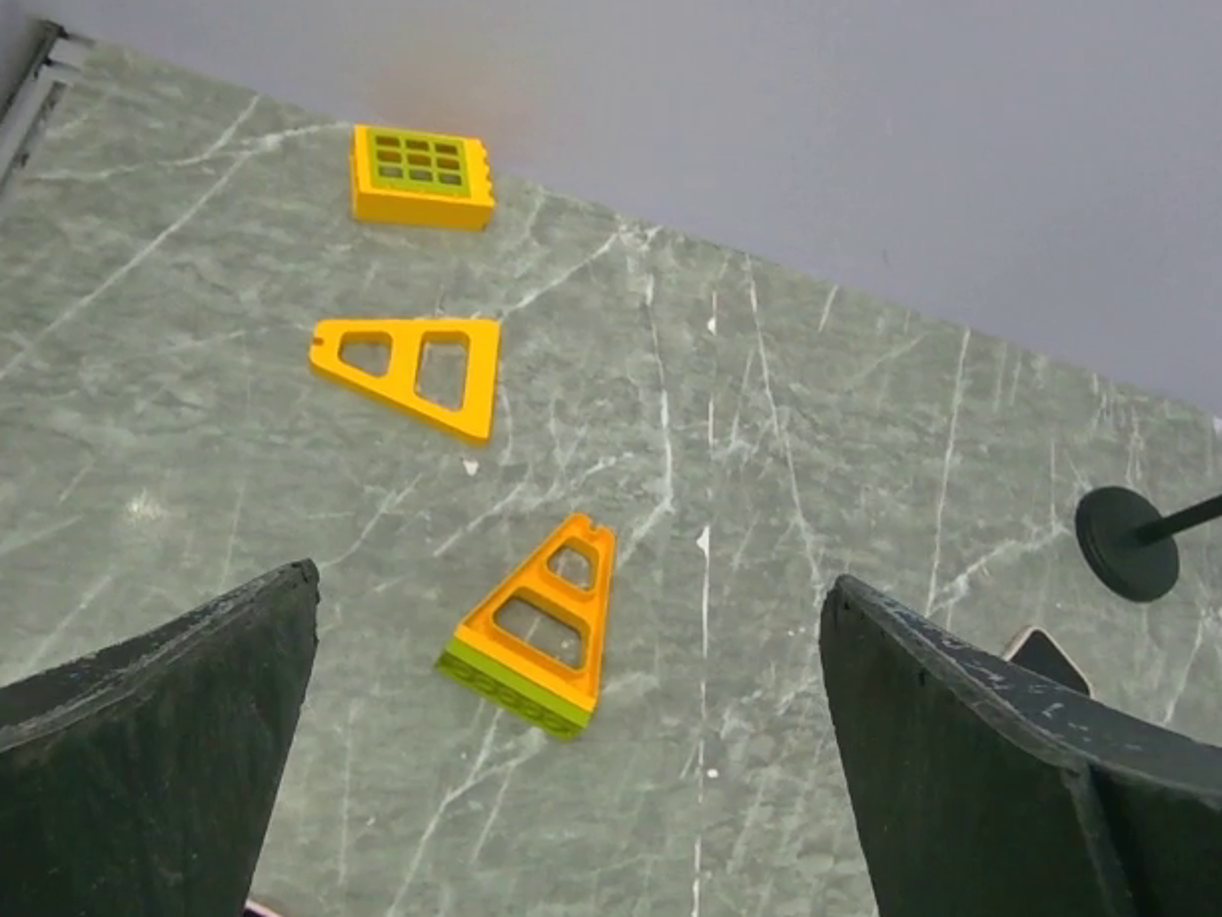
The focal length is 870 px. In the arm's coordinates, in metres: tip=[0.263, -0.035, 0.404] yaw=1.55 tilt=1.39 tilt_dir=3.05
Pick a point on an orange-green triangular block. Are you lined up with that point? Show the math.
Orange-green triangular block: pixel (538, 630)
Going straight down, the gripper lands at: (331, 823)
Offset right in the picture ≈ 0.110 m
Offset up in the picture ≈ 0.122 m
Picture right, in the arm's axes = (cos(yaw), sin(yaw)) = (cos(1.55), sin(1.55)) = (0.021, 1.000)
Picture up, in the arm's axes = (-sin(yaw), cos(yaw)) = (-1.000, 0.021)
Move = offset right · picture right + offset up · picture up = 0.110 · (0.021, 1.000) + 0.122 · (-1.000, 0.021) = (-0.120, 0.113) m
New position = tip + move = (0.263, -0.035) + (-0.120, 0.113) = (0.143, 0.078) m
Length of the move = √((-0.120)² + 0.113²) = 0.165 m
Lined up (within 0.02 m)? 0.165 ≥ 0.02, so no
